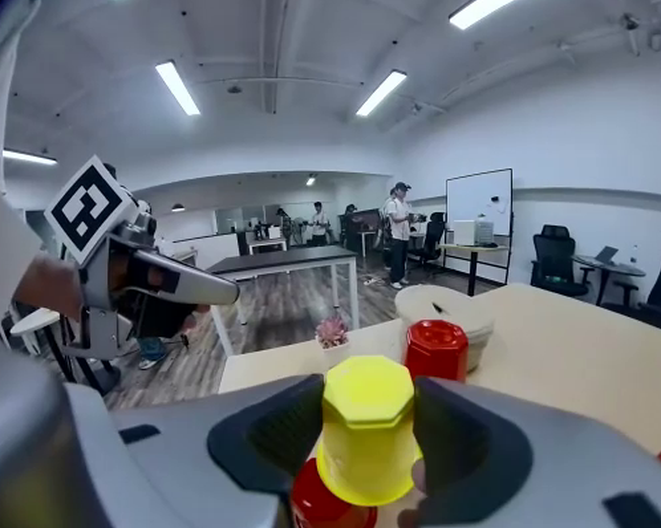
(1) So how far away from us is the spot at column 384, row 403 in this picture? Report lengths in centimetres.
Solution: Approx. 7.4 centimetres.
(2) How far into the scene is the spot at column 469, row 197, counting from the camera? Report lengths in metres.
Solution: Approx. 2.495 metres.
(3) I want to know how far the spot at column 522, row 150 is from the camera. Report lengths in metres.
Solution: Approx. 1.664 metres.
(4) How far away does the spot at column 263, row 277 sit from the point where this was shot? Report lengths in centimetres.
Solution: Approx. 412.1 centimetres.
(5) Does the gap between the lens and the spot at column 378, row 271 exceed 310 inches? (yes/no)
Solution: No.
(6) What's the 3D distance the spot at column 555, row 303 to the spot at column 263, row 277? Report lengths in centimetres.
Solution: Approx. 428.3 centimetres.
